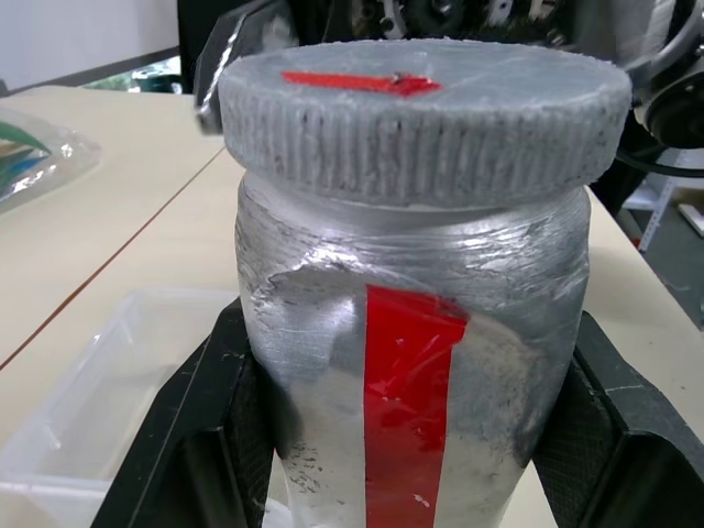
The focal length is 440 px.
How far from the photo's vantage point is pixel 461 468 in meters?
0.065

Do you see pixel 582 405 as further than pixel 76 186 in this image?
No

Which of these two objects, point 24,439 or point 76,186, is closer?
point 24,439

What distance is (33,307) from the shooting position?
10.43 inches

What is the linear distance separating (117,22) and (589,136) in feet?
3.320

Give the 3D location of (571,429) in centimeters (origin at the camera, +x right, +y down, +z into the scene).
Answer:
(3.3, 2.5, 6.5)

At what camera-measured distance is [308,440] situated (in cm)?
6.8

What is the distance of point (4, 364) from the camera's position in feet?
0.739

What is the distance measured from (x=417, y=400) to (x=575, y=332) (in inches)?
1.03

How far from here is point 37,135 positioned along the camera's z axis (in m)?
0.393

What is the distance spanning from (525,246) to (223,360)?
4.6cm

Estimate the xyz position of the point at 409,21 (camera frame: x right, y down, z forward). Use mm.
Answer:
(15, -62, 109)

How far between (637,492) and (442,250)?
4.4 cm

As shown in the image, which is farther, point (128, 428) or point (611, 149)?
point (128, 428)

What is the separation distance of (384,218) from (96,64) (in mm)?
934

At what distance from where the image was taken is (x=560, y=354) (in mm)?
61

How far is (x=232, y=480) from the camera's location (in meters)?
0.062

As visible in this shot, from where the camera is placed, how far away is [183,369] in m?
0.066

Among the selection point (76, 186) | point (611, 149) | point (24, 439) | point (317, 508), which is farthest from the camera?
point (76, 186)

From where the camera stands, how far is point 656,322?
0.281 metres

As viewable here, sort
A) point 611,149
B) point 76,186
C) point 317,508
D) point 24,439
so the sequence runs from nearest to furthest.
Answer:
point 611,149
point 317,508
point 24,439
point 76,186

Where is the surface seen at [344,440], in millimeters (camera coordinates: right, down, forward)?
(-1, 26, 64)
